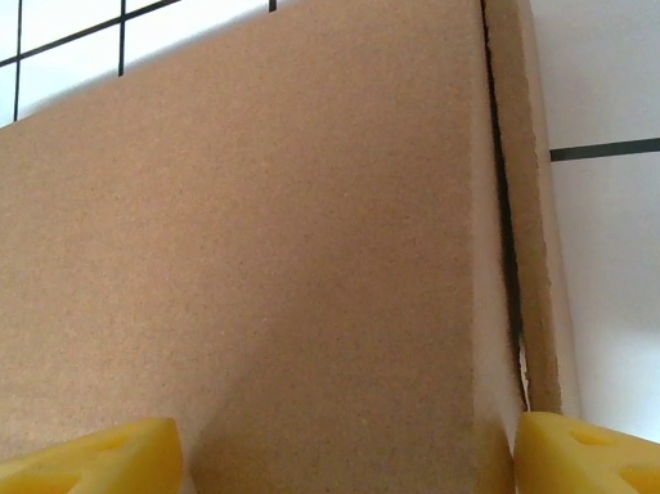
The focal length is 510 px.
**Question:** Guess how far point (x=601, y=381) is from the lens.
**Answer:** About 15.0 centimetres

**Question:** Which of point (x=318, y=432) or point (x=570, y=146) is the shorter distance from the camera?
**Answer:** Point (x=318, y=432)

**Question:** Depth difference? point (x=238, y=113) vs. point (x=390, y=61).
**Answer:** About 2.1 centimetres

**Question:** In terms of distance to the camera, which is greater: point (x=450, y=296) or point (x=255, y=183)?
**Answer:** Point (x=255, y=183)

